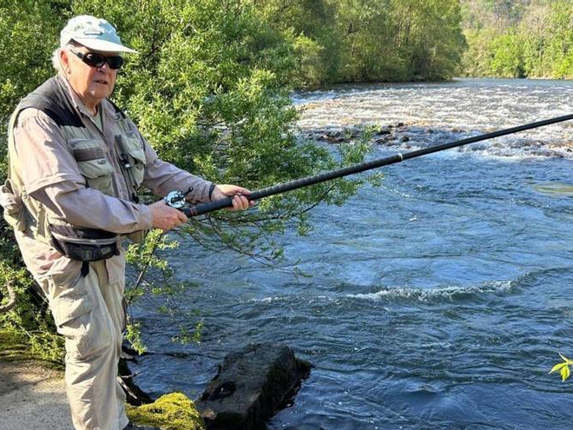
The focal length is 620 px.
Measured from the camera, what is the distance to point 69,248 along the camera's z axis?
9.63ft

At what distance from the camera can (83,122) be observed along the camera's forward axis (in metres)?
2.98

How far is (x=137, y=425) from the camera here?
13.3 ft

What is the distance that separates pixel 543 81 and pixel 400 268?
52.9 m

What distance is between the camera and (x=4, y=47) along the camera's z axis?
555 centimetres

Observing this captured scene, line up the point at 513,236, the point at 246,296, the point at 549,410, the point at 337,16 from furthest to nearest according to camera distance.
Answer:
the point at 337,16 > the point at 513,236 > the point at 246,296 > the point at 549,410

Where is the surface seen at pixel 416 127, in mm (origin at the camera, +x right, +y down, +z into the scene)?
(4676, -3157, 22114)

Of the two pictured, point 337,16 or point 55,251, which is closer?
point 55,251

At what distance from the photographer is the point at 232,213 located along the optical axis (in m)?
6.10

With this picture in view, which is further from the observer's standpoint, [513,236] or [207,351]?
[513,236]

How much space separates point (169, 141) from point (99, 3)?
73.7 inches

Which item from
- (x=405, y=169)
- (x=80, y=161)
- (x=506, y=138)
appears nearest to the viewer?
(x=80, y=161)

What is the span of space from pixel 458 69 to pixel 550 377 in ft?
215

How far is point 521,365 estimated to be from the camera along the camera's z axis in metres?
6.36

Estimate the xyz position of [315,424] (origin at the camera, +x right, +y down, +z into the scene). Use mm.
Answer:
(252, 1803, 5323)

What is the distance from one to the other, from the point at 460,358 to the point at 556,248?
4.42 meters

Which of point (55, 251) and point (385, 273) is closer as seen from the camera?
point (55, 251)

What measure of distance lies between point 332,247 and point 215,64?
4908mm

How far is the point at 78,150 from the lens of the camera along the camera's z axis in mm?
2891

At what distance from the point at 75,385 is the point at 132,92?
3234 millimetres

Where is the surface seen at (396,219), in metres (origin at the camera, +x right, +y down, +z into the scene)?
(2.12, 0.08, 11.85)

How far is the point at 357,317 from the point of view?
7.48m

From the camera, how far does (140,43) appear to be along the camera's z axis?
224 inches
